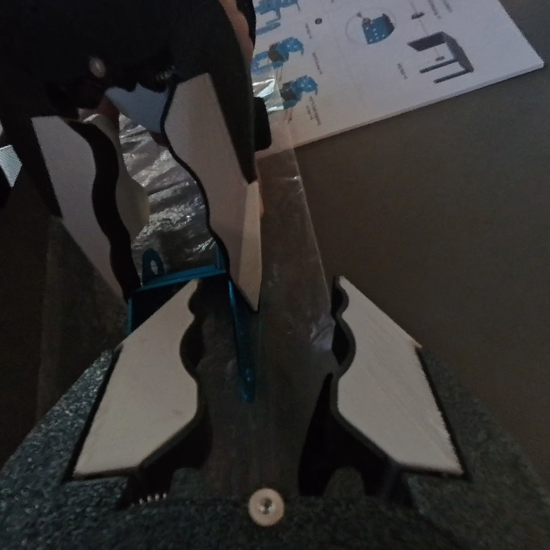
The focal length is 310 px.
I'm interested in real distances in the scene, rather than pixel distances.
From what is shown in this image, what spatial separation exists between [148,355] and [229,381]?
3.20 inches

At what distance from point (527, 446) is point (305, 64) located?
26.1 centimetres

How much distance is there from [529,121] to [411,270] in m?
0.112

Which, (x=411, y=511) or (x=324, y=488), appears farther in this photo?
(x=324, y=488)

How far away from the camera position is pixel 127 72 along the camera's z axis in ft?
0.414

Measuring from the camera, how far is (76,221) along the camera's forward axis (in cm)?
14.8

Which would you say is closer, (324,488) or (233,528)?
(233,528)

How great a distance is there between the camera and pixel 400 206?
0.597 ft

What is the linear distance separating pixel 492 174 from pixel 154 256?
0.196 meters

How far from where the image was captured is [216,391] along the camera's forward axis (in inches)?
6.19

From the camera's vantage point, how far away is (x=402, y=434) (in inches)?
2.52

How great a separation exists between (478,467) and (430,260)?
12.5 centimetres

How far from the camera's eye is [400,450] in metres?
0.061

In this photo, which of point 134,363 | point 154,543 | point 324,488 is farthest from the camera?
point 324,488

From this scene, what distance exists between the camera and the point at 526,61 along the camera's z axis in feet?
0.670

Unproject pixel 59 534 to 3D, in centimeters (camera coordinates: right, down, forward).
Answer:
(-3.6, 4.3, 4.6)

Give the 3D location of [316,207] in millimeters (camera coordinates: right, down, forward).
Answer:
(25, -39, 191)

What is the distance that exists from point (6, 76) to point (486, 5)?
280mm

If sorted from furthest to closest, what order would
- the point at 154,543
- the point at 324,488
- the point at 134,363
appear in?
the point at 324,488
the point at 134,363
the point at 154,543

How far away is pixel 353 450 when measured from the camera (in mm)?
65

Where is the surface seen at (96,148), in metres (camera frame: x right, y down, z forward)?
(-0.077, -0.053, 0.138)

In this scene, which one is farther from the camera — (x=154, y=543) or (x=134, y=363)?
(x=134, y=363)

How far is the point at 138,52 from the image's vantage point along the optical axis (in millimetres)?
120
